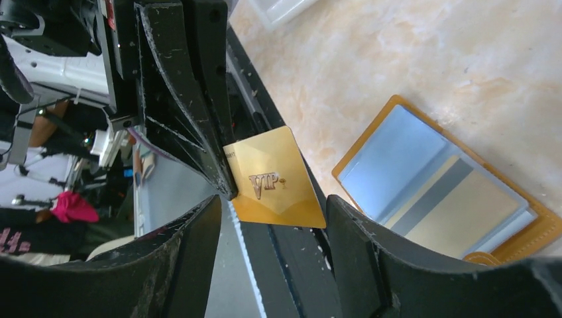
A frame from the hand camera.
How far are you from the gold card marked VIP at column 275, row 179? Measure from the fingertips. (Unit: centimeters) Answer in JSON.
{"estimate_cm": 1.5}
